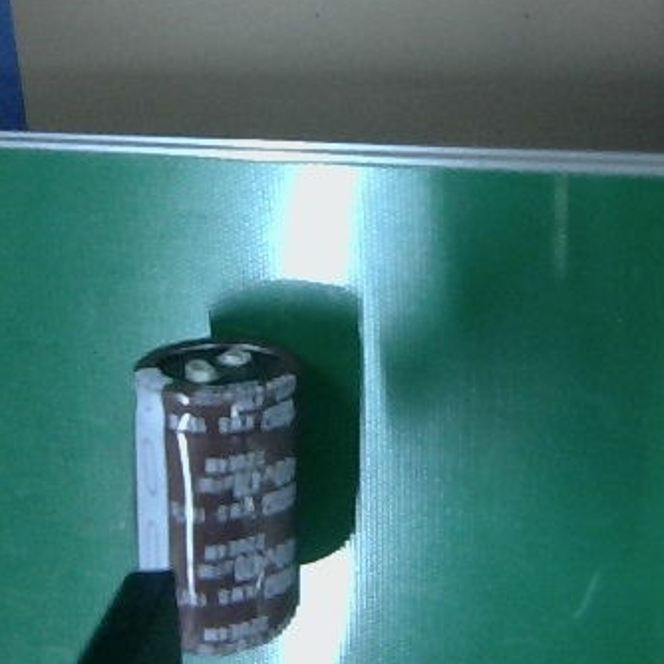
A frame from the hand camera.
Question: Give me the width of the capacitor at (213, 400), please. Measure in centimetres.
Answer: 2.9 centimetres.

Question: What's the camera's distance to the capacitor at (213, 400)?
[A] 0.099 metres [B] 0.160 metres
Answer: [B] 0.160 metres

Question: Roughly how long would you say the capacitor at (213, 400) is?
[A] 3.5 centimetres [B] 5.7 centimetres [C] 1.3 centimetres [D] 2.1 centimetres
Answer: [B] 5.7 centimetres

